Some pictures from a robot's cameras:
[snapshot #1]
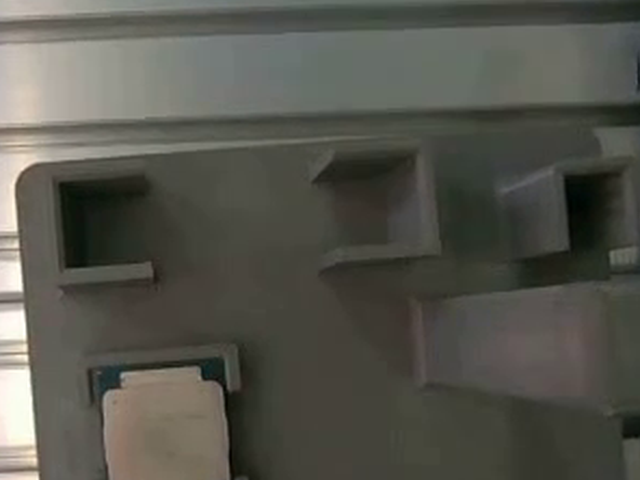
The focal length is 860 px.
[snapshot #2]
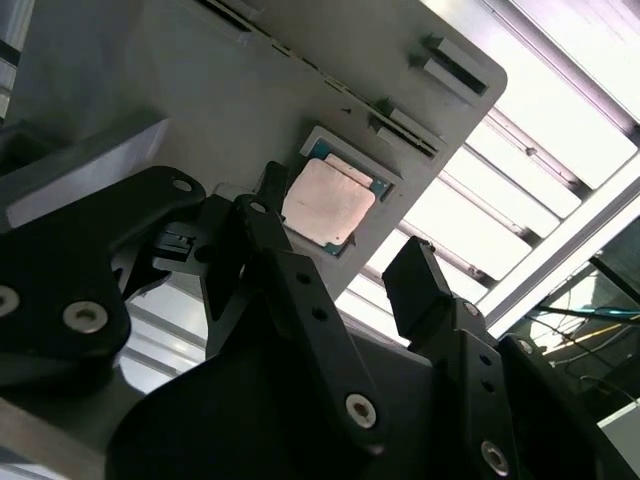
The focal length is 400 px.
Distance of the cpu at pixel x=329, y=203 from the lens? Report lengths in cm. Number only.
21.9
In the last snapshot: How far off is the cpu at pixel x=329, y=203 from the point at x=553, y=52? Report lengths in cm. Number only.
14.1
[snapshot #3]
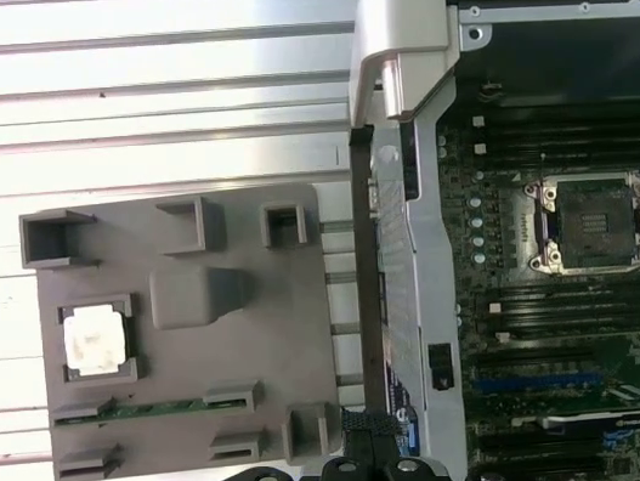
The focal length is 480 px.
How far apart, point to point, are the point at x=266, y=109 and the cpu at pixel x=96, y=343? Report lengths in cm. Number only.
21.7
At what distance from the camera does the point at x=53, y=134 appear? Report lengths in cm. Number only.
38.6
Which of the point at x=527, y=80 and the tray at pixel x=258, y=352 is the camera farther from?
tray at pixel x=258, y=352
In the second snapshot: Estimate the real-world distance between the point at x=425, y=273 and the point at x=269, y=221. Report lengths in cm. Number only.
5.9
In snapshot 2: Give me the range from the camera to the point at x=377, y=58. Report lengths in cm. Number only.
19.9
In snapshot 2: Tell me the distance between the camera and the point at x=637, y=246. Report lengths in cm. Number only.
119.2
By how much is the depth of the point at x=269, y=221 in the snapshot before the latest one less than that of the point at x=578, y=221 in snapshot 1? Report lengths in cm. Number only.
21.2
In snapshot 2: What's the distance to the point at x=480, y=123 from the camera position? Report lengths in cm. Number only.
22.0
